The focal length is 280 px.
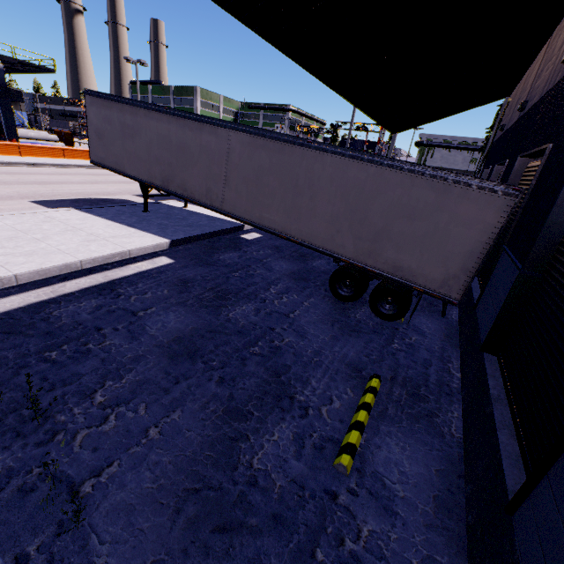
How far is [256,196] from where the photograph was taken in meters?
8.84

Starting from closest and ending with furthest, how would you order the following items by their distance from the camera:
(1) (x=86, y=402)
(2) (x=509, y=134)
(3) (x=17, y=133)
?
1. (1) (x=86, y=402)
2. (2) (x=509, y=134)
3. (3) (x=17, y=133)

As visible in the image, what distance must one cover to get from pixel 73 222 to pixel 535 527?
39.7 feet

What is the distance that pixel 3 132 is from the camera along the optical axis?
2853cm

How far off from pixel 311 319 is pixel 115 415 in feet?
15.2

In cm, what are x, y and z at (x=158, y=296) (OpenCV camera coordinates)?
(-305, 36, 695)

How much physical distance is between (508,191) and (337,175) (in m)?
3.72

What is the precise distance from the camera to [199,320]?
641 centimetres

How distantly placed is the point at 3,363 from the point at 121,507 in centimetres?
319

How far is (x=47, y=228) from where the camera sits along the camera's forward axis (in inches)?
336

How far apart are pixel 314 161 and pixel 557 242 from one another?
544 centimetres

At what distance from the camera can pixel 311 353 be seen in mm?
6090

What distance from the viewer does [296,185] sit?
8070 mm

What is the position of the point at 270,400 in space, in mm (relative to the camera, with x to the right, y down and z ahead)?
(-187, 2015, 4793)

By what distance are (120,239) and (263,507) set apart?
800cm

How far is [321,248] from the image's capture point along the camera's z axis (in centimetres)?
827

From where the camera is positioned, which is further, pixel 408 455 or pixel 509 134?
pixel 509 134

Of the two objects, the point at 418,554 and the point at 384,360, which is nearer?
the point at 418,554

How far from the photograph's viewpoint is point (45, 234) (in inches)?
316

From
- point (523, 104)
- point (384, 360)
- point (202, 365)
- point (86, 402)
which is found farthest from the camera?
point (523, 104)

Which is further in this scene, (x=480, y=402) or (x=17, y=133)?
(x=17, y=133)

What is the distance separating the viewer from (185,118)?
30.5ft

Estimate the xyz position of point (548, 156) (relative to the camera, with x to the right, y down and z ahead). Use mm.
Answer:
(4889, -2303, 5172)
